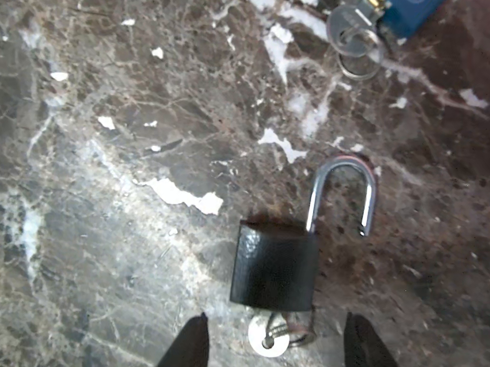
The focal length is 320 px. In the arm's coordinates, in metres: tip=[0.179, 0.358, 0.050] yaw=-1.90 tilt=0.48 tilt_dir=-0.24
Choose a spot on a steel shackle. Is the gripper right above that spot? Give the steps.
Steel shackle: at (342, 159)
Spot straight below the gripper: (273, 297)
Gap right in the image: about 0.028 m
Gap up in the image: about 0.048 m
Image right, in the arm's axes = (cos(yaw), sin(yaw)) = (cos(-1.90), sin(-1.90)) = (-0.323, -0.946)
Image up, in the arm's axes = (-sin(yaw), cos(yaw)) = (0.946, -0.323)
Move = gap right * image right + gap up * image up = 0.028 * (-0.323, -0.946) + 0.048 * (0.946, -0.323) = (0.036, -0.042) m
Target = tip + move = (0.179, 0.358) + (0.036, -0.042) = (0.215, 0.316) m
Length of the move = sqrt(0.036^2 + (-0.042)^2) = 0.055 m
Lined up (within 0.02 m)? 0.055 >= 0.02, so no
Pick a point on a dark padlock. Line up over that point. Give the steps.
Dark padlock: at (275, 266)
Spot straight below the gripper: (273, 297)
Gap right in the image: about 0.001 m
Gap up in the image: about 0.011 m
Image right, in the arm's axes = (cos(yaw), sin(yaw)) = (cos(-1.90), sin(-1.90)) = (-0.323, -0.946)
Image up, in the arm's axes = (-sin(yaw), cos(yaw)) = (0.946, -0.323)
Move = gap right * image right + gap up * image up = 0.001 * (-0.323, -0.946) + 0.011 * (0.946, -0.323) = (0.010, -0.004) m
Target = tip + move = (0.179, 0.358) + (0.010, -0.004) = (0.189, 0.354) m
Length of the move = sqrt(0.010^2 + (-0.004)^2) = 0.011 m
Lined up already (within 0.02 m)? 0.011 < 0.02, so yes
